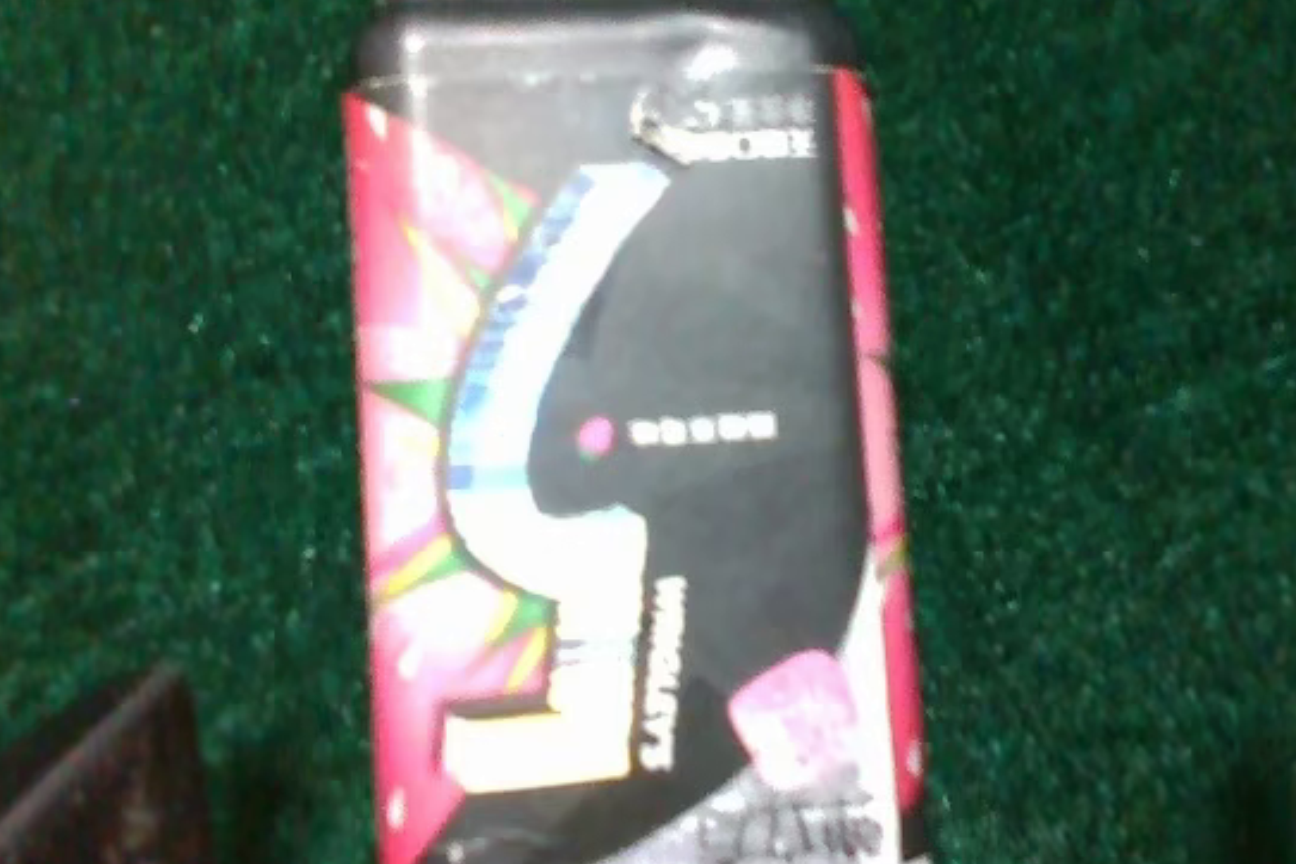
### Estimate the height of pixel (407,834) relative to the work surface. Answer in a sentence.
Pixel (407,834) is 4.1 cm above the work surface.

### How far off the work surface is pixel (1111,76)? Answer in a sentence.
Pixel (1111,76) is 0.0 cm above the work surface.

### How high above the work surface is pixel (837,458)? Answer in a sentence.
Relative to the work surface, the height of pixel (837,458) is 4.2 cm.

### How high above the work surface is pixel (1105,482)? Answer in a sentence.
Pixel (1105,482) is 0.0 cm above the work surface.

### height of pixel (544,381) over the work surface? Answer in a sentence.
Measured up from the work surface, pixel (544,381) is at 4.2 cm.

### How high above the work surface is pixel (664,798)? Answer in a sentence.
Measured up from the work surface, pixel (664,798) is at 4.3 cm.

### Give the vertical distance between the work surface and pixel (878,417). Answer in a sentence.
Pixel (878,417) is 4.0 cm above the work surface.

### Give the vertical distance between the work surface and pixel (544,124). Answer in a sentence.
Relative to the work surface, the height of pixel (544,124) is 4.2 cm.

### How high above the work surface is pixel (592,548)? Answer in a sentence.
Relative to the work surface, the height of pixel (592,548) is 4.2 cm.

